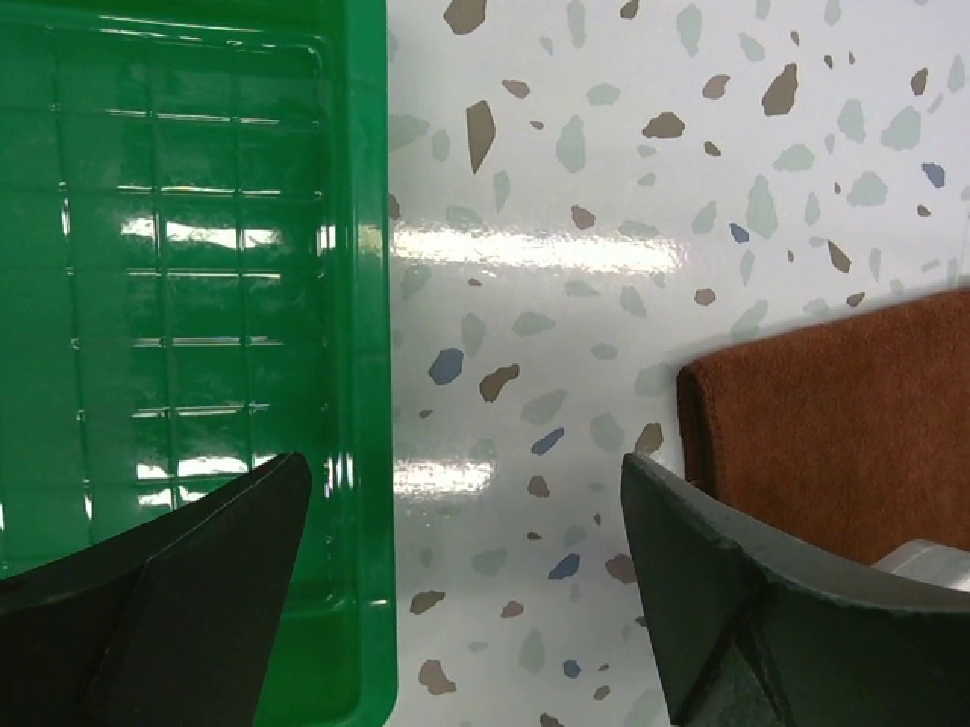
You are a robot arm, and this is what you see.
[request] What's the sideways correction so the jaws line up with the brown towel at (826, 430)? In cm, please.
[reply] right: 16.0 cm
